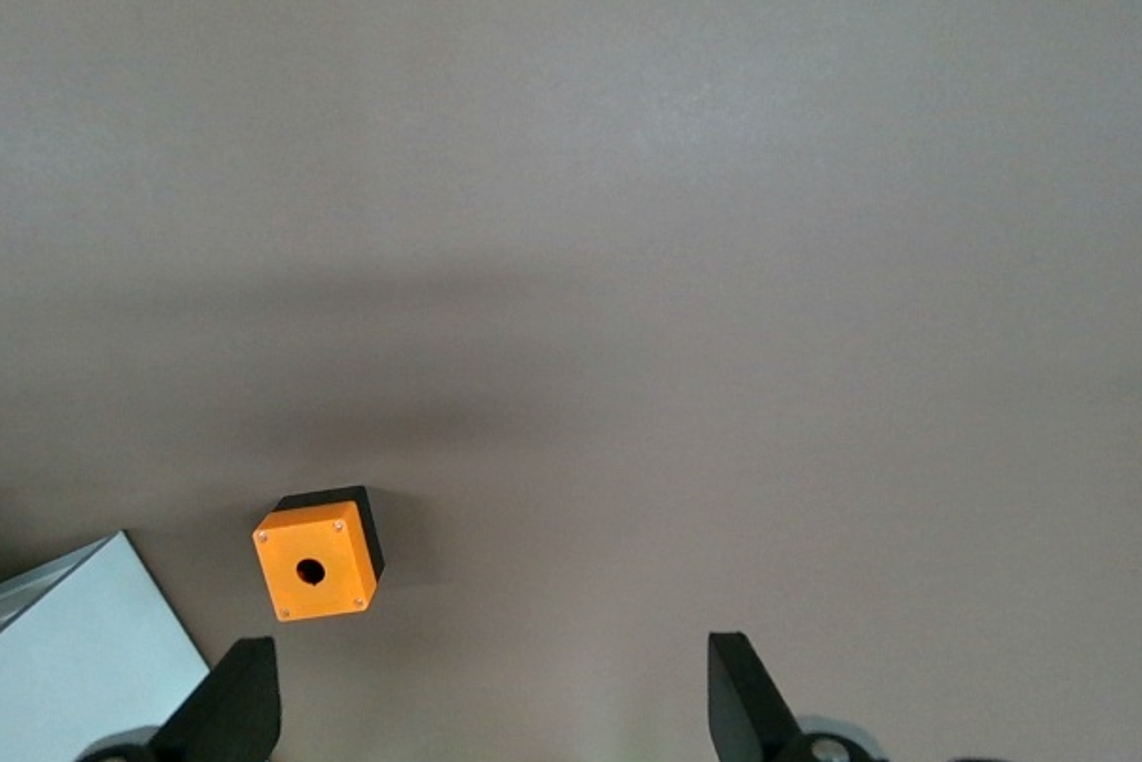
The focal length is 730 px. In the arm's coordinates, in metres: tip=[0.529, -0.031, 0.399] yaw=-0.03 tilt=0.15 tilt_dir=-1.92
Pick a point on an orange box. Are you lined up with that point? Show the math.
Orange box: at (316, 543)
Going straight down, the gripper lands at: (546, 325)
Gap right in the picture ≈ -0.169 m
Gap up in the picture ≈ -0.152 m
Picture right, in the arm's axes = (cos(yaw), sin(yaw)) = (cos(-0.03), sin(-0.03)) = (1.000, -0.030)
Picture up, in the arm's axes = (-sin(yaw), cos(yaw)) = (0.030, 1.000)
Move = gap right × picture right + gap up × picture up = -0.169 × (1.000, -0.030) + (-0.152) × (0.030, 1.000) = (-0.174, -0.147) m
New position = tip + move = (0.529, -0.031) + (-0.174, -0.147) = (0.355, -0.178) m
Length of the move = √((-0.174)² + (-0.147)²) = 0.228 m
Lined up (within 0.02 m)? 0.228 ≥ 0.02, so no
